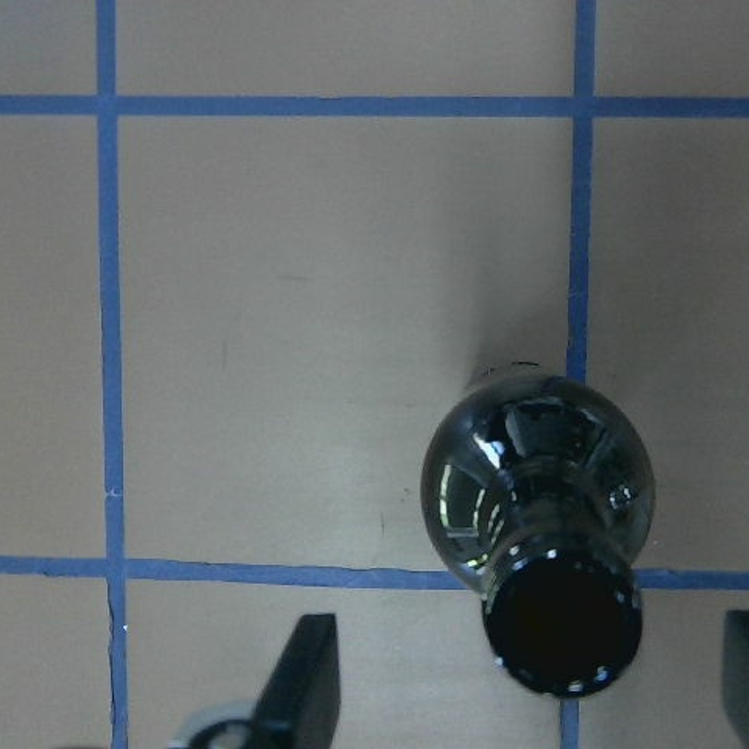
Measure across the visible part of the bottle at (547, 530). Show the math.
Actual size ≈ 6.8 cm
Opposite edges: (425, 519), (644, 540)
Size in pixels = √((644 − 425)² + (540 − 519)²) = 220 px
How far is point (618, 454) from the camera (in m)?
0.21
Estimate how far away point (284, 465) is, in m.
0.38
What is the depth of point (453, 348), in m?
0.37
